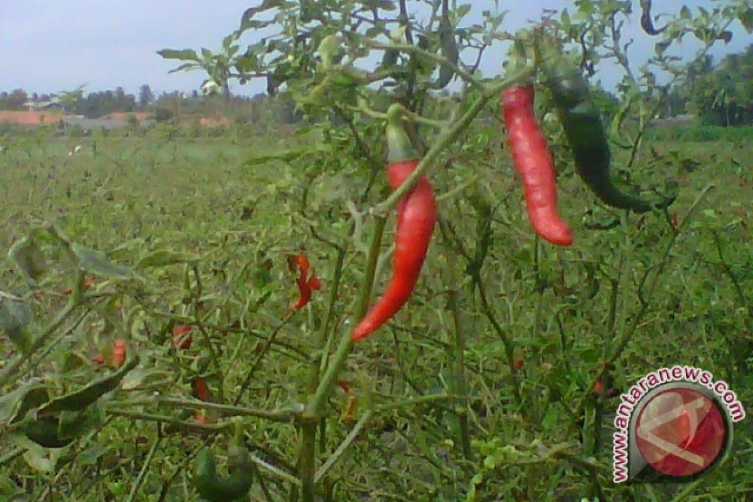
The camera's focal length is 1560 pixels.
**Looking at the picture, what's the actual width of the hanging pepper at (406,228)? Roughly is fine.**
about 2 centimetres

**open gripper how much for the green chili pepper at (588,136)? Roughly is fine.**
about 2 centimetres

